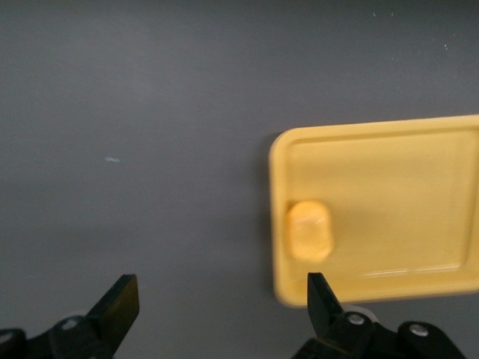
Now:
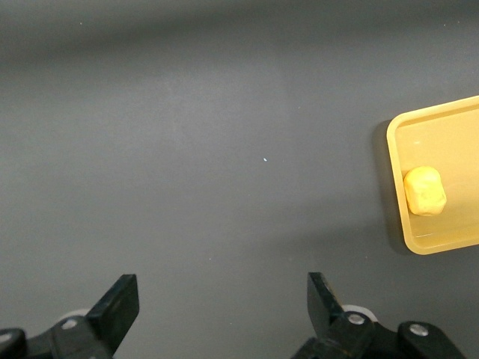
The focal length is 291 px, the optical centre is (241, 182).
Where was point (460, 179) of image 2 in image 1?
[360, 219]
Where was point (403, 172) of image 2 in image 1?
[289, 202]
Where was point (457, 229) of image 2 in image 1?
[346, 277]
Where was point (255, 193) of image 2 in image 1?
[96, 201]
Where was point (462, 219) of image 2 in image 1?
[354, 266]
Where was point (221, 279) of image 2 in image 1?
[46, 302]
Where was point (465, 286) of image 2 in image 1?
hidden
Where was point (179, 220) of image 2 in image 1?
out of view
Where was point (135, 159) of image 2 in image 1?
out of view
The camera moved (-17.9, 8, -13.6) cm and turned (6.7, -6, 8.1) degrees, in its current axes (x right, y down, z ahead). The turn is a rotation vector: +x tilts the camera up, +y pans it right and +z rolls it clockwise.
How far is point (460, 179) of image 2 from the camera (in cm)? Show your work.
Match in image 1: (360, 219)
Lens distortion: small
Without the rotation = (360, 219) rotated by (-6.7, 6, -8.1) degrees = (407, 236)
Disparity in y = 236 - 179 = 57 px
Pixels from centre = 236 - 182 = 54 px
Depth = (focal length · move down - pixels from centre · move ahead) / disparity = (291 · 8 - 54 · (-13.6)) / 57 = (2328 - (-734.4)) / 57 = 3062.4 / 57 = 53.7 cm
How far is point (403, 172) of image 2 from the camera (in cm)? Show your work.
Match in image 1: (289, 202)
Lens distortion: small
Without the rotation = (289, 202) rotated by (-6.7, 6, -8.1) degrees = (327, 228)
Disparity in x = 327 - 403 = -76 px
Pixels from centre = 327 - 241 = 86 px
Depth = (focal length · move right - pixels from centre · move ahead) / disparity = (291 · (-17.9) - 86 · (-13.6)) / (-76) = (-5208.9 - (-1169.6)) / (-76) = -4039.3 / (-76) = 53.1 cm
